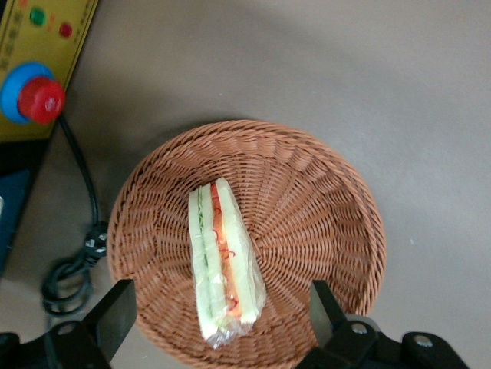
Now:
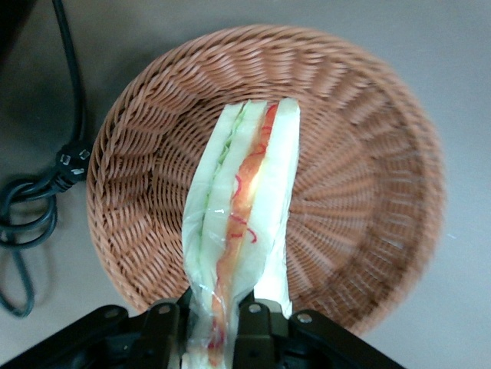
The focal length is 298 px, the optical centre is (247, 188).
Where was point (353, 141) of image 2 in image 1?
[302, 185]
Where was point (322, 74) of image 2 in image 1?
[262, 144]
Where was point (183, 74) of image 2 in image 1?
[161, 168]
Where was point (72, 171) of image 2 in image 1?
[97, 250]
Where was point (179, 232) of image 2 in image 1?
[185, 281]
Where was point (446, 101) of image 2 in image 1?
[371, 137]
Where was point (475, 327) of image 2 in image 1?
[458, 315]
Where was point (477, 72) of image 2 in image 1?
[388, 111]
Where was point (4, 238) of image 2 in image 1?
[56, 310]
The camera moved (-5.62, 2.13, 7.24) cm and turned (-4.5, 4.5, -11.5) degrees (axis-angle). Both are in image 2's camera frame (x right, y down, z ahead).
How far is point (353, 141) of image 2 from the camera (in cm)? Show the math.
Same point in image 1: (302, 185)
Lens distortion: small
Without the rotation = (302, 185) rotated by (4.5, -4.5, 11.5) degrees = (280, 170)
Parallax in x = 280 − 353 = -73 px
Pixels from centre = 280 − 247 = 33 px
Depth = (focal length × move right − pixels from centre × move ahead) / parallax = (298 × (-5.62) − 33 × 7.24) / (-73) = (-1674.76 − 238.92) / (-73) = -1913.68 / (-73) = 26.2 cm
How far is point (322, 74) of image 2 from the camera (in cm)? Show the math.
Same point in image 1: (262, 144)
Lens distortion: small
Without the rotation = (262, 144) rotated by (4.5, -4.5, 11.5) degrees = (250, 122)
Parallax in x = 250 − 322 = -72 px
Pixels from centre = 250 − 247 = 3 px
Depth = (focal length × move right − pixels from centre × move ahead) / parallax = (298 × (-5.62) − 3 × 7.24) / (-72) = (-1674.76 − 21.72) / (-72) = -1696.48 / (-72) = 23.6 cm
